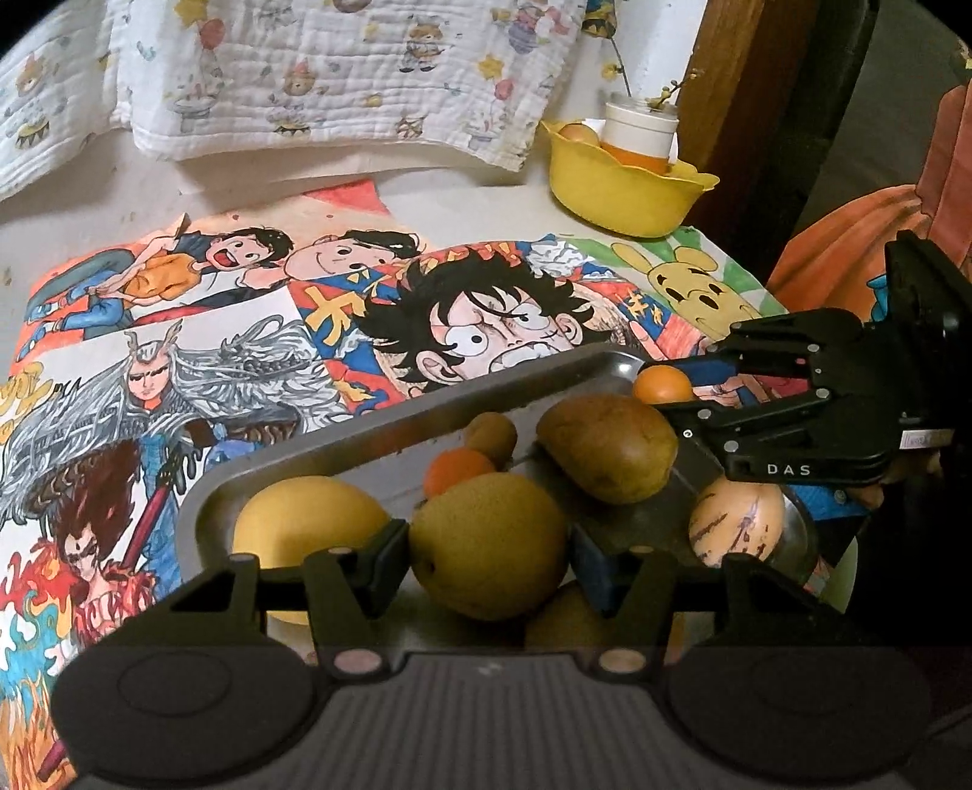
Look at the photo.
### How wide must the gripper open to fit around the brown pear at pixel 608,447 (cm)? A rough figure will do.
6 centimeters

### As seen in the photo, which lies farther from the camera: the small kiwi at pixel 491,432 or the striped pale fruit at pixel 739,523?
the small kiwi

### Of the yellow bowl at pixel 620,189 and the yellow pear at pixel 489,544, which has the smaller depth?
the yellow pear

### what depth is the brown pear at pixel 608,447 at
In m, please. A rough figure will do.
0.20 meters

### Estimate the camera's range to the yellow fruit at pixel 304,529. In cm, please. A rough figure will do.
14 centimeters

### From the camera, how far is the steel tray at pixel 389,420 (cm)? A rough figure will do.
22 centimeters

